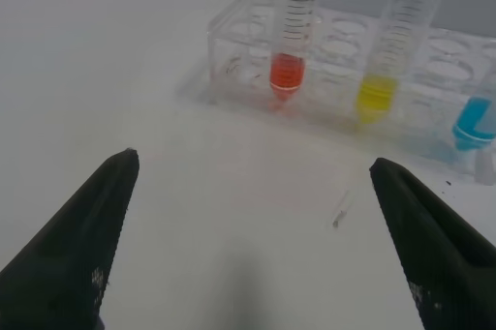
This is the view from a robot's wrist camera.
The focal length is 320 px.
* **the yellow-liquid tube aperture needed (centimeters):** 2.4
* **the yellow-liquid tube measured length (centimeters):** 3.7
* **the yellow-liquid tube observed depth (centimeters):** 23.0
